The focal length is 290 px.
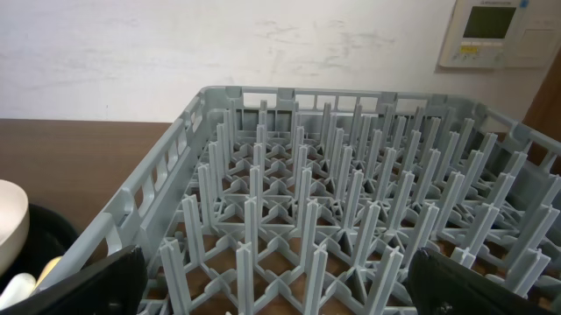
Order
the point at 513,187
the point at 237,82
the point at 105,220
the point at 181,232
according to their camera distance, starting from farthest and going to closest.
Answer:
1. the point at 237,82
2. the point at 513,187
3. the point at 181,232
4. the point at 105,220

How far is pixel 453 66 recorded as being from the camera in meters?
0.563

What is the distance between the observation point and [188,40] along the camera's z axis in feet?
1.771

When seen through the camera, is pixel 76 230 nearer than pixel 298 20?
Yes

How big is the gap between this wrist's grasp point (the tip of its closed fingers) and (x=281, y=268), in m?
0.218

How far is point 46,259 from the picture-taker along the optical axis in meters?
0.293

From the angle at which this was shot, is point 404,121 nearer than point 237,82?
Yes

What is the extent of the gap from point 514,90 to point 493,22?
16.8 centimetres

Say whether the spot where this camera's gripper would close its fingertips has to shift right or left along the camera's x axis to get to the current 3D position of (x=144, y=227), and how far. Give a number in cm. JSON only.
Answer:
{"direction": "left", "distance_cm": 11.8}

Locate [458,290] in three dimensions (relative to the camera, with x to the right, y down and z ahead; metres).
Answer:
(0.046, 0.034, 0.071)

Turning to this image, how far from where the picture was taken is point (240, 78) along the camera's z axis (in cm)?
57.7

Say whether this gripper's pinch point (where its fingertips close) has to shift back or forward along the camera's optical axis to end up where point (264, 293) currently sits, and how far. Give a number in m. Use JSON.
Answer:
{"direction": "forward", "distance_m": 0.174}

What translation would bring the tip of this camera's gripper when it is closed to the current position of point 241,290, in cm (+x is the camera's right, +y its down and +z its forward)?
(-2.8, 6.9, 12.5)

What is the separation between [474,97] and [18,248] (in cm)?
77.7

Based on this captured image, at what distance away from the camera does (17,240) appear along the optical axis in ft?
0.863

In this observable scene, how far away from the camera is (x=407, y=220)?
1.218 feet

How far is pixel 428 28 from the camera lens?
1.756 ft

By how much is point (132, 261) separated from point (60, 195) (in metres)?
0.399

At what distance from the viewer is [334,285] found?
0.264 m

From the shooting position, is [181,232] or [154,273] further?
[181,232]

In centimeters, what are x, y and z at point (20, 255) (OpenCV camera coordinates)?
(-27.0, 10.4, 29.5)

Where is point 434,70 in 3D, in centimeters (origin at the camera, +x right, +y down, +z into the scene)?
(31.8, -17.5, 57.4)

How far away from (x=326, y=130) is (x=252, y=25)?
0.240 m

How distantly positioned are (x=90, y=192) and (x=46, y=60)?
339 mm

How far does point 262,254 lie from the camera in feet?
0.998

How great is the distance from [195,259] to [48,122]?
0.536 m

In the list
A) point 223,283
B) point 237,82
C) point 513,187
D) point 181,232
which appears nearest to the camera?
point 223,283
